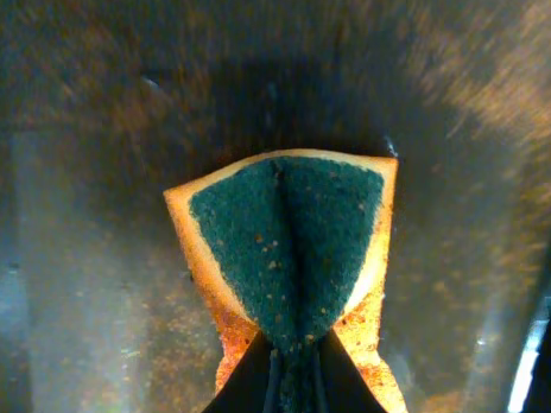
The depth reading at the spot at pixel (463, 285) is 0.117 m.
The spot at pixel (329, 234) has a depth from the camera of 0.088 m.
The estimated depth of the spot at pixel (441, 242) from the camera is 0.113 m.
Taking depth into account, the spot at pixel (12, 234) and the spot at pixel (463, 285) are 0.131 m apart.
